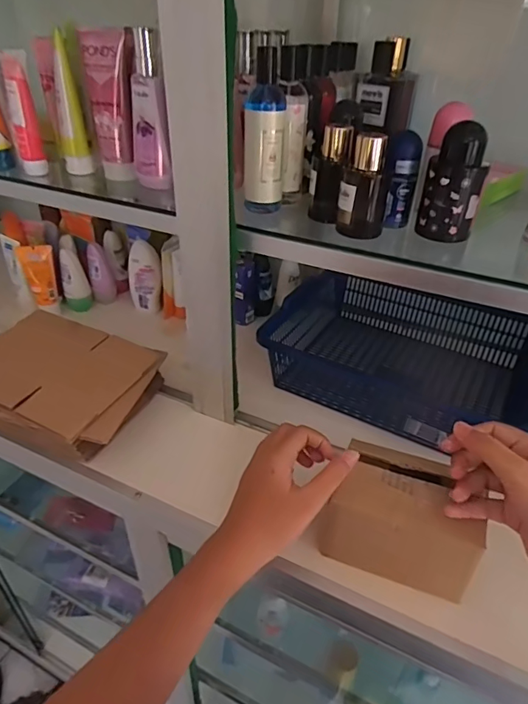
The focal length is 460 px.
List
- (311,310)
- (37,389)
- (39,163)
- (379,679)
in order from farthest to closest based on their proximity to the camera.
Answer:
1. (379,679)
2. (311,310)
3. (39,163)
4. (37,389)

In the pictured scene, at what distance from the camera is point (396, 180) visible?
446 millimetres

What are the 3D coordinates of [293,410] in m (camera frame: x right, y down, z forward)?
(0.039, 0.077, 0.612)

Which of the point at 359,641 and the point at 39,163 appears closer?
the point at 39,163

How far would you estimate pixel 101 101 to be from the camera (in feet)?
1.84

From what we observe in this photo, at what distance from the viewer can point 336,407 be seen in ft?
2.04

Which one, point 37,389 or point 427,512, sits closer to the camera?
point 427,512

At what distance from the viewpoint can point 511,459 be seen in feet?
1.09

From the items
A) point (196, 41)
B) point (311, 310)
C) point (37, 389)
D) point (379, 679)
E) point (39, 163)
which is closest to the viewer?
point (196, 41)

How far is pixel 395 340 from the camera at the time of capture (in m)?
0.76

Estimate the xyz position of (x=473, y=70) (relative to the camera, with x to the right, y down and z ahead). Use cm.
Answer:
(35.3, -47.5, 78.2)

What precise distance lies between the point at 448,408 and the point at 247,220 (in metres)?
0.37

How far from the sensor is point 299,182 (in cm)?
51.6

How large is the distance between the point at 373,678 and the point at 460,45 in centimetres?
140.3

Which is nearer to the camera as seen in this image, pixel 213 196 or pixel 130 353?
pixel 213 196

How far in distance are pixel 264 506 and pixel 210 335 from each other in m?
0.21

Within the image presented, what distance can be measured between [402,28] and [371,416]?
0.65 meters

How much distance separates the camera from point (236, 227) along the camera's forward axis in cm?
46.8

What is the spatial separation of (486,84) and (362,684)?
1.36m

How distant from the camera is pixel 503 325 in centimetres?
68.3

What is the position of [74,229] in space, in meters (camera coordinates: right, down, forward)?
(-0.347, -0.225, 0.850)

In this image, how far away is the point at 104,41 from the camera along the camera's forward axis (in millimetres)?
515

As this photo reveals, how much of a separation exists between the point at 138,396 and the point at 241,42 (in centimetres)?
42.7
